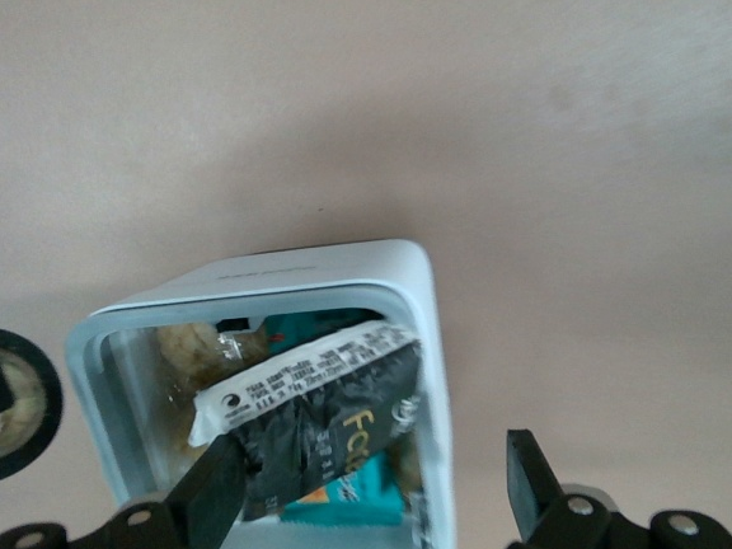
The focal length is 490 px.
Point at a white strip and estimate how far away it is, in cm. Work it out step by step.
Location: (306, 367)
Endpoints: (194, 422), (393, 324)
Apparent size = sqrt((393 - 194)^2 + (422 - 324)^2) = 222 px
Real size: about 7.3 cm
Depth = focal length * real size / apparent size = 490 * 7.3 / 222 = 16.1 cm
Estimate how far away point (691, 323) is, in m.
0.29
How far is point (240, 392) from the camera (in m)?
0.15
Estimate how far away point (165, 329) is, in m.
0.22
